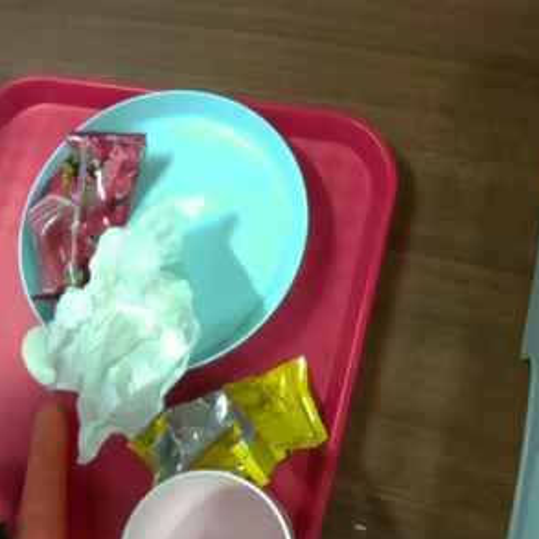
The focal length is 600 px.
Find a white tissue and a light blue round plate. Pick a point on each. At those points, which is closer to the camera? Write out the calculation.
White tissue: pixel (111, 350), depth ≈ 32.0 cm
Light blue round plate: pixel (221, 159), depth ≈ 38.3 cm
Comparison: 32.0 < 38.3
Closer to the camera: white tissue
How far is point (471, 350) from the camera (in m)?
0.341
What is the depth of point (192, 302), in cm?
34.6
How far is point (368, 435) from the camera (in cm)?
33.9
